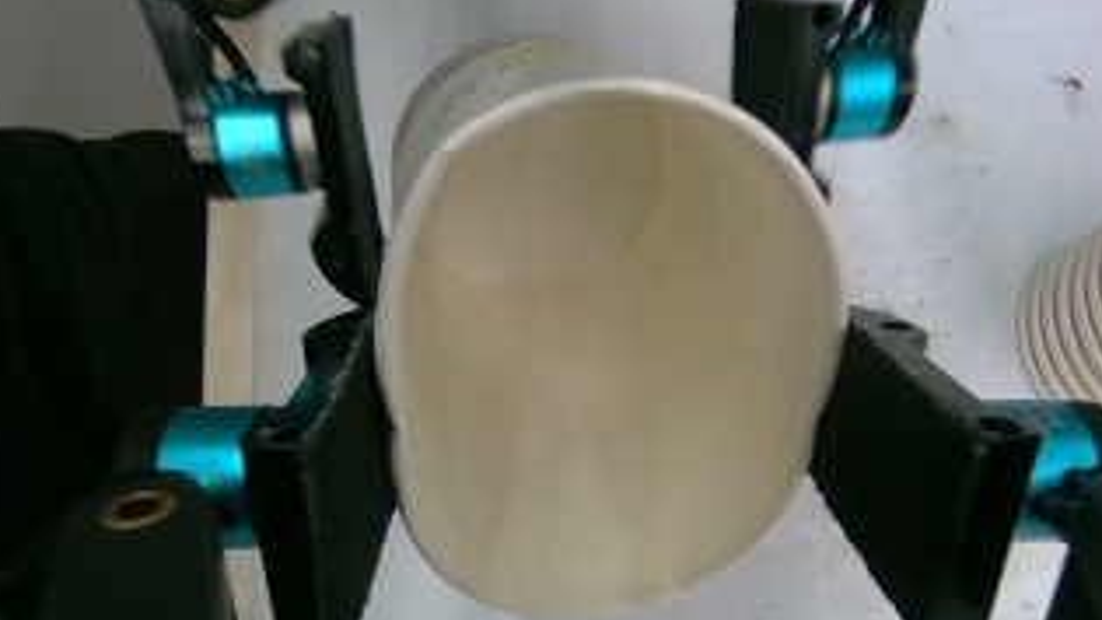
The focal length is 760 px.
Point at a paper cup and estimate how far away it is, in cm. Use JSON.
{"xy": [610, 317], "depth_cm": 14.9}
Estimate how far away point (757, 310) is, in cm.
10.9
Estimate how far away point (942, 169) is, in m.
0.233
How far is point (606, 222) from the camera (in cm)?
15.2
